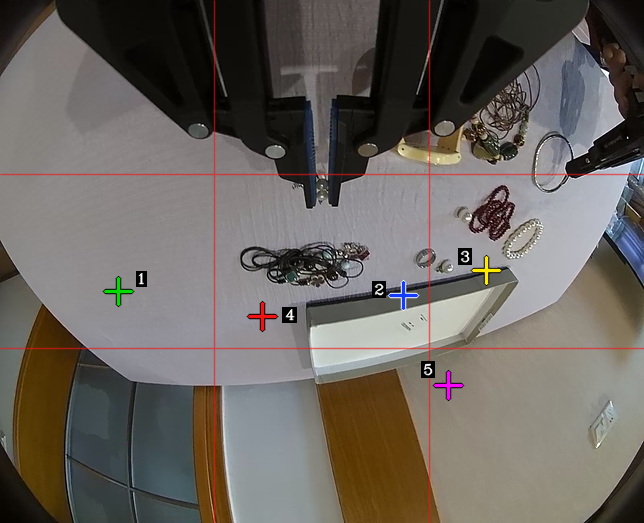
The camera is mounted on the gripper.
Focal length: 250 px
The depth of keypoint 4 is 26.7 cm.
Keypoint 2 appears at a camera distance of 26.3 cm.
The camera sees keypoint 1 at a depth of 20.2 cm.
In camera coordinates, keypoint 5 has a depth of 43.2 cm.
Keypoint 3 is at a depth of 28.5 cm.
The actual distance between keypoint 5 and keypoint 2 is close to 33.6 cm.
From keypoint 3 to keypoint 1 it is 45.5 cm.
